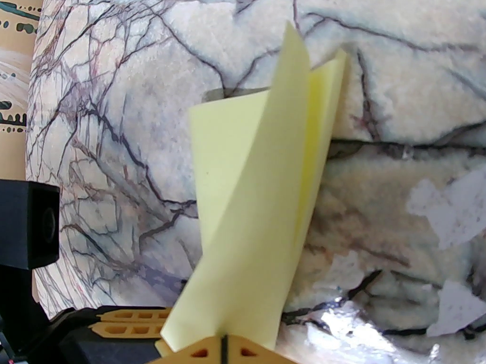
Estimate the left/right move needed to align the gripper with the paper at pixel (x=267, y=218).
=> right 1.0 cm
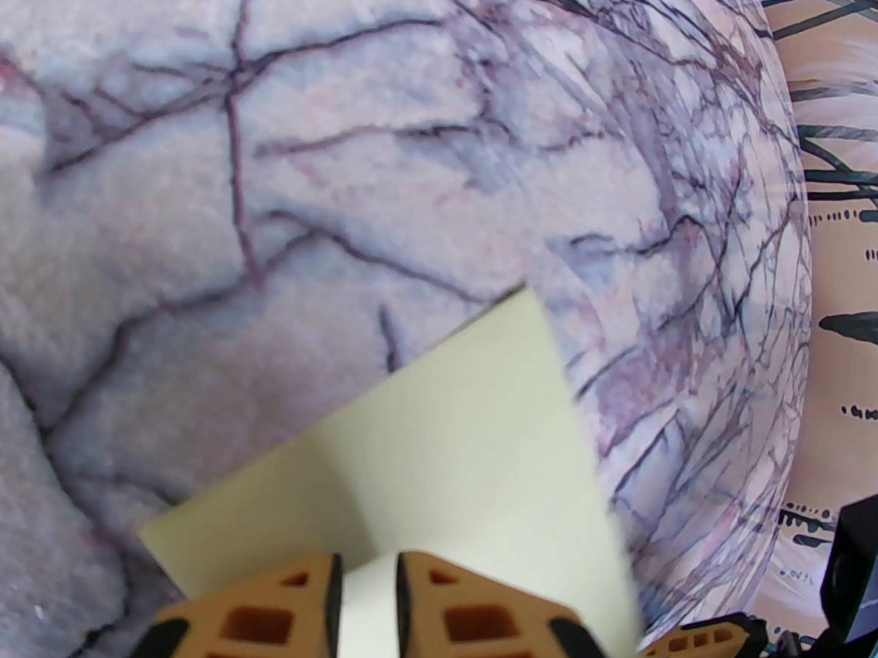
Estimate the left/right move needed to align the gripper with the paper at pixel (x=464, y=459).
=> right 2.7 cm
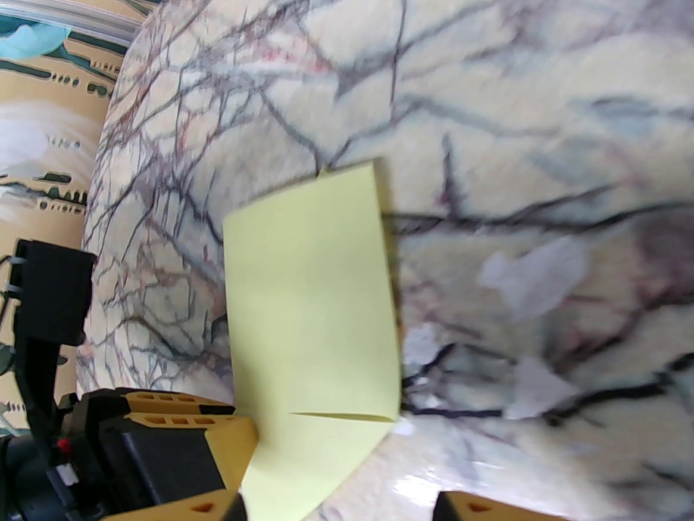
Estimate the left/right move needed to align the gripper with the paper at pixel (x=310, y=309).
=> left 1.7 cm
